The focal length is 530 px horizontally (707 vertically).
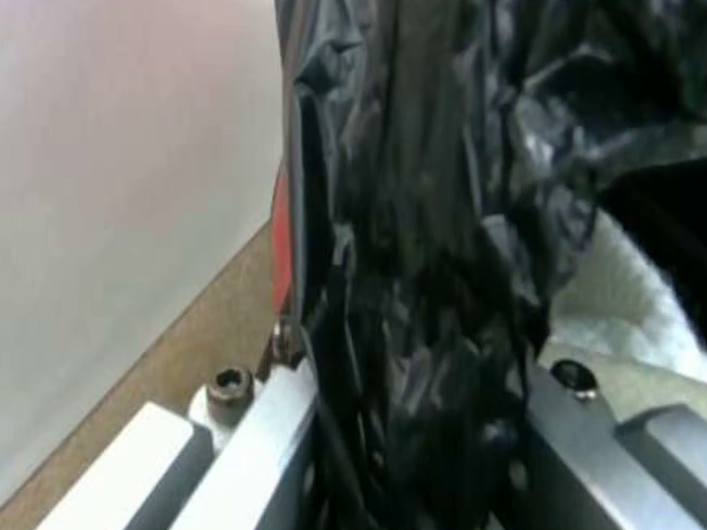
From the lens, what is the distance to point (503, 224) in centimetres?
7.3

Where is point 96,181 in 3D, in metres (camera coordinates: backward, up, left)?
(-0.270, 0.033, 0.138)

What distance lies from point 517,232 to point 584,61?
1.9 cm

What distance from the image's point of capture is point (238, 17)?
307mm

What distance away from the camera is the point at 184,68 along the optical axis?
288 millimetres

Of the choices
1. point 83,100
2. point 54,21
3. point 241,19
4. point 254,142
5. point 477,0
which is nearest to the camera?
point 477,0

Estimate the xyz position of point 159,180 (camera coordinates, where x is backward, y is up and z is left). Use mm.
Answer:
(-315, 39, 121)

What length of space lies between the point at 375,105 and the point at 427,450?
4.0 cm

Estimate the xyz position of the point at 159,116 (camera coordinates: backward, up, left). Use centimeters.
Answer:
(-28.9, 6.4, 11.1)

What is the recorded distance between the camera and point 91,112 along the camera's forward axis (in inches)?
9.71

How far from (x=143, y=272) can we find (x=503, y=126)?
31.8 centimetres

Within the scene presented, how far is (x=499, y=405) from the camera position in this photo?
81 mm

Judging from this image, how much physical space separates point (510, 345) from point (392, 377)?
0.017 metres

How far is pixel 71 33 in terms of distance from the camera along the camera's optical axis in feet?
0.714

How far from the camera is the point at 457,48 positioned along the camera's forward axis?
70 millimetres

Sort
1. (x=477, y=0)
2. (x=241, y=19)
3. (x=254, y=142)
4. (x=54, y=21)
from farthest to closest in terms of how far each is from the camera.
1. (x=254, y=142)
2. (x=241, y=19)
3. (x=54, y=21)
4. (x=477, y=0)

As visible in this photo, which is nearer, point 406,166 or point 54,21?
point 406,166

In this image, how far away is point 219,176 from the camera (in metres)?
0.369

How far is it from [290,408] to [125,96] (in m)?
0.219

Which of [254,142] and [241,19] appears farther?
[254,142]

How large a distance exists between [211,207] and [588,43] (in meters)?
0.338

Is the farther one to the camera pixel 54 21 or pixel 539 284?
pixel 54 21

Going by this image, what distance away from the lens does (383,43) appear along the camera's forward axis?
0.248ft
